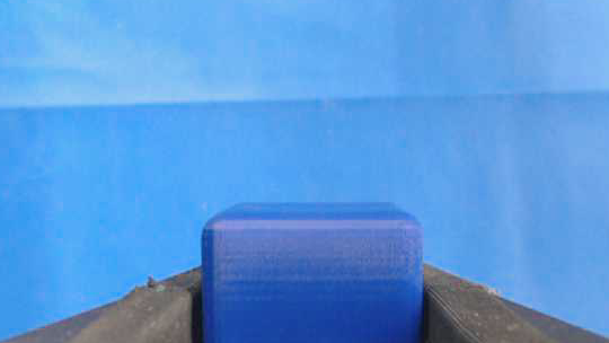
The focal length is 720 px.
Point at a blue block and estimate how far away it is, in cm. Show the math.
Location: (312, 313)
Edges: (202, 314), (422, 314)
Apparent size = 422 - 202 = 220 px
True size ≈ 4.2 cm
Depth = focal length × true size / apparent size = 720 × 4.2 / 220 = 13.7 cm
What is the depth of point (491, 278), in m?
0.340
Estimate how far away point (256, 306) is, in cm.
13.5
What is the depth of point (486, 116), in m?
0.342
